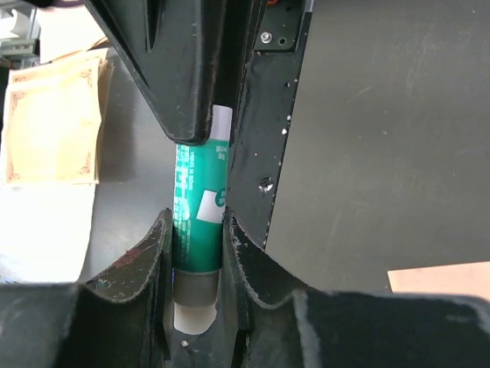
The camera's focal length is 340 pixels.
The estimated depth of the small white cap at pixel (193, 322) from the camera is 4.9 inches.
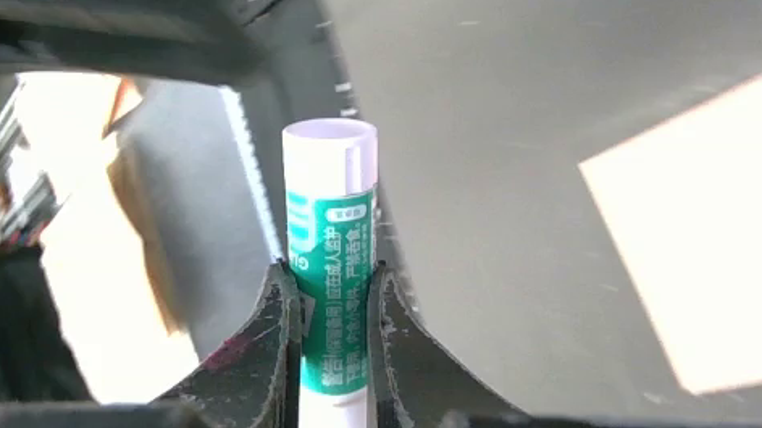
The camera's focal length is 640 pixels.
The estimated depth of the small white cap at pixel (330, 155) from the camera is 5.0 inches.
